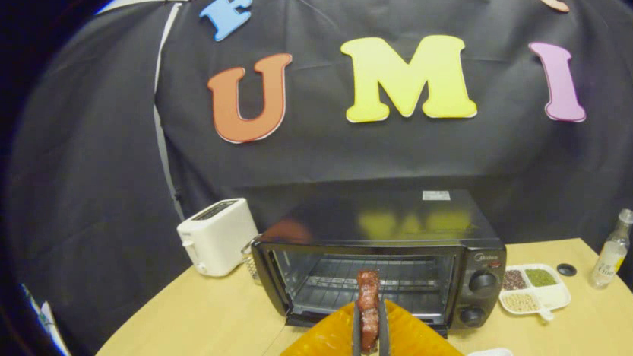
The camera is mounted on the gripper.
<question>how far between the wooden worktop located at 197,325 and the white divided dish located at 533,288
Reply in plain English.</question>
<answer>Straight line: 67.1 cm.</answer>
<question>In this picture, how far from the camera is the wooden worktop located at 197,325? Reply in plain English.</question>
<answer>It's roughly 37.0 cm from the lens.</answer>
<question>Tell me if the spot at 438,200 is farther away than the white toaster located at 217,235. Reply YES or NO.</question>
<answer>NO</answer>
<question>Estimate depth: the white divided dish located at 533,288. Reply in plain English.</question>
<answer>Depth: 26.4 cm.</answer>
<question>Which is nearer to us in this shot, the spot at 360,75 or the small dark cap-like disc located at 567,269? Reply in plain English.</question>
<answer>The closer one is the small dark cap-like disc located at 567,269.</answer>
<question>The spot at 273,147 is less than 100 cm from camera, true? Reply YES or NO.</question>
<answer>YES</answer>
<question>How much distance separates the camera from the spot at 413,179? Reply in plain English.</question>
<answer>About 60.6 cm from the camera.</answer>
<question>Depth reading at the spot at 217,102? Reply in plain English.</question>
<answer>Roughly 75.7 cm.</answer>
